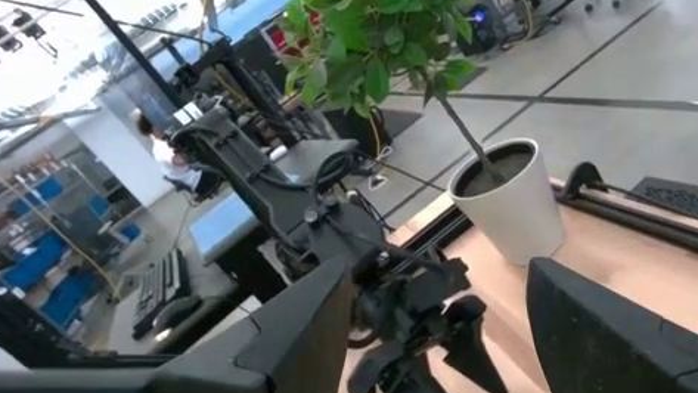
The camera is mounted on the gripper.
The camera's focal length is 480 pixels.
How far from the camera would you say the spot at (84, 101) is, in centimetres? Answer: ~488.5 centimetres
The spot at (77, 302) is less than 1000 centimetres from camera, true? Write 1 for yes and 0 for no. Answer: 1
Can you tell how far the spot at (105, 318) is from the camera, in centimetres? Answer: ~435.8 centimetres
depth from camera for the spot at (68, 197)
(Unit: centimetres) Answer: ~493.2 centimetres
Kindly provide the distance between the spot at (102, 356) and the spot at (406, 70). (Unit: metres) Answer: ~0.597 metres
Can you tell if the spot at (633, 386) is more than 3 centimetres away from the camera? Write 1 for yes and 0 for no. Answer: 1
